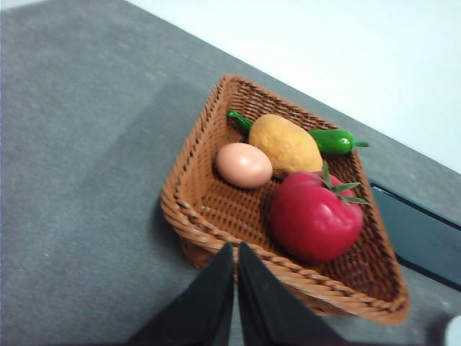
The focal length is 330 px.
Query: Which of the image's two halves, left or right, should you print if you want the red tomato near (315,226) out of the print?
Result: Left
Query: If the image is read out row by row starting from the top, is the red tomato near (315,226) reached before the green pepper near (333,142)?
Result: No
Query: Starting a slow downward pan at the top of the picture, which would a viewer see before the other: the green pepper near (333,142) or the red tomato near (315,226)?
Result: The green pepper
